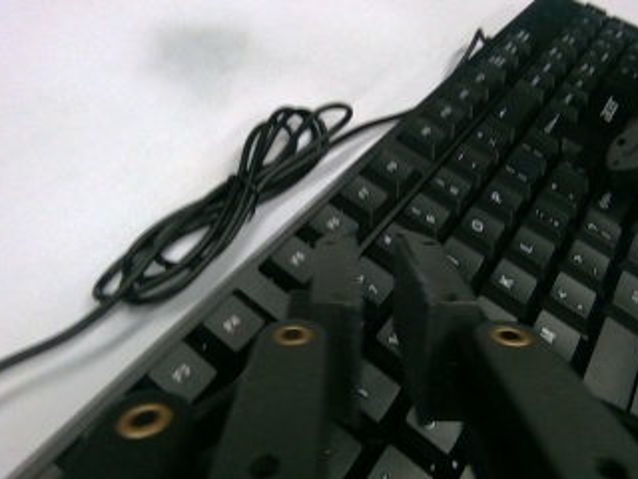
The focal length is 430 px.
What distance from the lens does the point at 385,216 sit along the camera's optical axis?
0.160m

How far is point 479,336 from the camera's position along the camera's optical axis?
0.226 feet

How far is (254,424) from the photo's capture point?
5.3cm

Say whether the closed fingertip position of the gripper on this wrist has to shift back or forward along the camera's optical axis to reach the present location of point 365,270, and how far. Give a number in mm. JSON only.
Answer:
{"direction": "forward", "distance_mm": 26}

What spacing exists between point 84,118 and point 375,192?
0.458 ft

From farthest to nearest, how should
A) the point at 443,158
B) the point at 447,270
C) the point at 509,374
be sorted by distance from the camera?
the point at 443,158 → the point at 447,270 → the point at 509,374

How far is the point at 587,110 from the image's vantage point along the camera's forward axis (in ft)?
0.709

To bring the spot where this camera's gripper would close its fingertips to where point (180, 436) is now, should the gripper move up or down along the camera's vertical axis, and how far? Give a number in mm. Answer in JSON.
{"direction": "down", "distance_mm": 17}

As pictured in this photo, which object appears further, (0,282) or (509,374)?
(0,282)

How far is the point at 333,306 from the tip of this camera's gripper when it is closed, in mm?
37

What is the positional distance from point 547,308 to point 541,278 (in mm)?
11

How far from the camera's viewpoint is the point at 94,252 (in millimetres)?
160

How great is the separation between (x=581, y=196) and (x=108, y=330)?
0.609ft

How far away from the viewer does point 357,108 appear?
224 mm

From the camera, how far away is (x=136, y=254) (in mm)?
156

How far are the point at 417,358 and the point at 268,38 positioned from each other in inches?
9.01

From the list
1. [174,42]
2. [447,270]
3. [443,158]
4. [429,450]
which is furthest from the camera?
[174,42]

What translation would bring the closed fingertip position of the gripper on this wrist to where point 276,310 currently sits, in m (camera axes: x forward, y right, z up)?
(0.020, -0.027, -0.014)

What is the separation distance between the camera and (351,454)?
0.110 meters

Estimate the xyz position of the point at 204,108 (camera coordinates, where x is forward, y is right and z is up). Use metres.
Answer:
(0.213, -0.056, 0.064)

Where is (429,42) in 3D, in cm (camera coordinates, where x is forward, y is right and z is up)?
(26.8, 7.0, 12.3)

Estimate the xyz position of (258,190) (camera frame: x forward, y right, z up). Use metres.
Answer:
(0.171, -0.024, 0.019)

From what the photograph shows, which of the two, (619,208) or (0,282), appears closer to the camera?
(0,282)

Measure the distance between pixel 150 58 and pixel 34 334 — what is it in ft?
0.514

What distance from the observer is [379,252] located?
0.478 feet

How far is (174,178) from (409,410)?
130 mm

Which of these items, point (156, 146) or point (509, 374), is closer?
point (509, 374)
